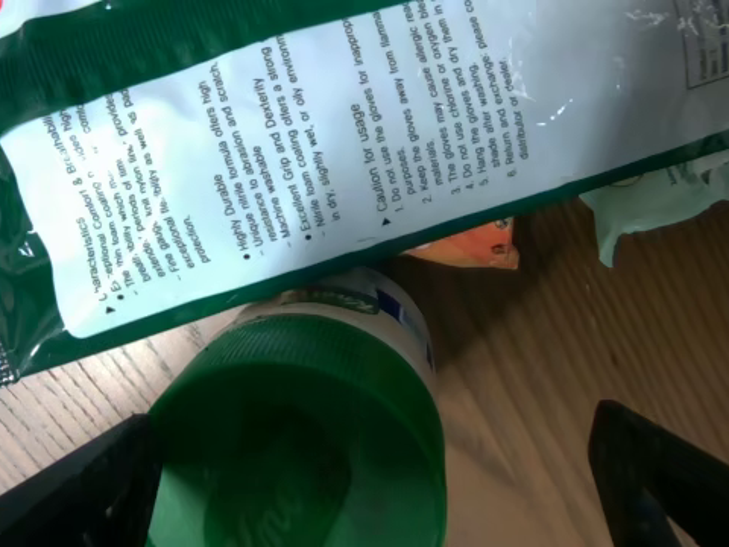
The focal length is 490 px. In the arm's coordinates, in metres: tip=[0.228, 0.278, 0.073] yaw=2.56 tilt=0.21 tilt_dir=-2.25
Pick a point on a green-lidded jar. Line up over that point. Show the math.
Green-lidded jar: pixel (296, 418)
Going straight down, the gripper lands at: (360, 452)
Gap right in the image ≈ -0.012 m
Gap up in the image ≈ 0.009 m
Image right, in the arm's axes = (cos(yaw), sin(yaw)) = (cos(2.56), sin(2.56)) = (-0.836, 0.549)
Image up, in the arm's axes = (-sin(yaw), cos(yaw)) = (-0.549, -0.836)
Move = gap right * image right + gap up * image up = -0.012 * (-0.836, 0.549) + 0.009 * (-0.549, -0.836) = (0.005, -0.014) m
Target = tip + move = (0.228, 0.278) + (0.005, -0.014) = (0.233, 0.264) m
Distance to move = sqrt(0.005^2 + (-0.014)^2) = 0.015 m
Lined up already (within 0.02 m)? 0.015 < 0.02, so yes
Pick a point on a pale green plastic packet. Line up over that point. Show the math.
Pale green plastic packet: pixel (661, 198)
Going straight down, the gripper lands at: (360, 452)
Gap right in the image ≈ 0.093 m
Gap up in the image ≈ 0.044 m
Image right, in the arm's axes = (cos(yaw), sin(yaw)) = (cos(2.56), sin(2.56)) = (-0.836, 0.549)
Image up, in the arm's axes = (-sin(yaw), cos(yaw)) = (-0.549, -0.836)
Move = gap right * image right + gap up * image up = 0.093 * (-0.836, 0.549) + 0.044 * (-0.549, -0.836) = (-0.102, 0.014) m
Target = tip + move = (0.228, 0.278) + (-0.102, 0.014) = (0.126, 0.292) m
Distance to move = sqrt((-0.102)^2 + 0.014^2) = 0.103 m
Lined up already (within 0.02 m)? 0.103 >= 0.02, so no
